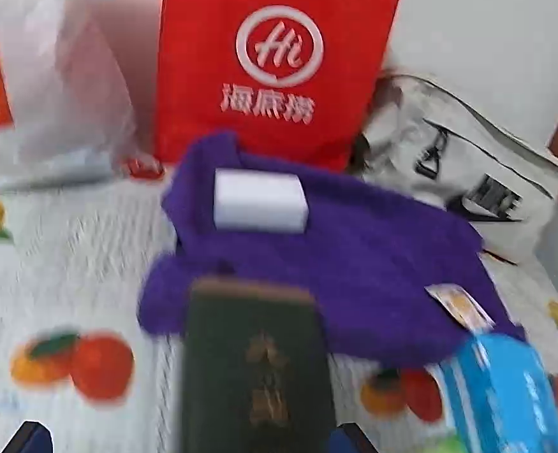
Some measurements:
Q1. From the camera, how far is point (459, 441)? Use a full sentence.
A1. The range from the camera to point (459, 441) is 0.227 m.

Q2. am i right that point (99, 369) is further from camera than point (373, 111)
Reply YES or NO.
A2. NO

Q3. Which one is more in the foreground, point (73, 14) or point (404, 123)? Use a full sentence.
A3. In the comparison between point (73, 14) and point (404, 123), the closer to the camera is point (73, 14).

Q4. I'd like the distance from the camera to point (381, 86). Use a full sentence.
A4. The distance between the camera and point (381, 86) comes out to 0.466 m.

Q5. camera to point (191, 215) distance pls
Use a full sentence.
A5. The distance between the camera and point (191, 215) comes out to 0.310 m.

